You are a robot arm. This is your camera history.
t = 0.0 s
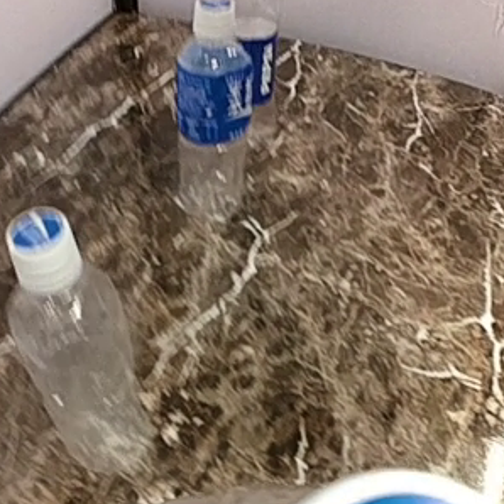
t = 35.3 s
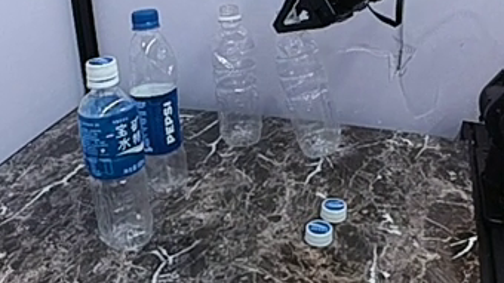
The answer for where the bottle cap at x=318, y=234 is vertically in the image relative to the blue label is down.
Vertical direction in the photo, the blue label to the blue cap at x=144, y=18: up.
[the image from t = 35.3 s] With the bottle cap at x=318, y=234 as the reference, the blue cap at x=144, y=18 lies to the left in the picture.
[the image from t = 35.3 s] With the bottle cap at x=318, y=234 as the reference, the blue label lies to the left in the picture.
